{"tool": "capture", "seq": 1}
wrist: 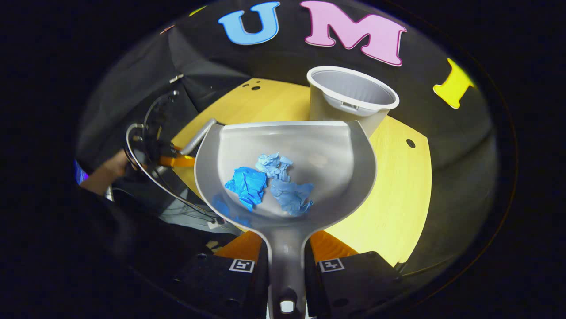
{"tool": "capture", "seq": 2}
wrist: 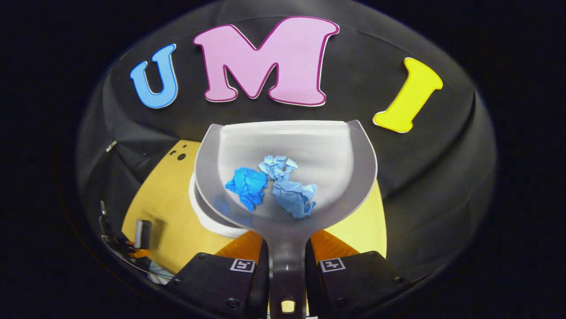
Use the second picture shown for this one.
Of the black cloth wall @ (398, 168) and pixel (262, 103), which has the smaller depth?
The closer one is pixel (262, 103).
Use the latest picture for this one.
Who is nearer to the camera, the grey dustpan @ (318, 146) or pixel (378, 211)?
The grey dustpan @ (318, 146) is the nearer one.
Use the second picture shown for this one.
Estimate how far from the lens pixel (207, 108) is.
I'd say 41 cm.
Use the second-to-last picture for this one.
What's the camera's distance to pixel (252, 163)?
It's 18 cm away.
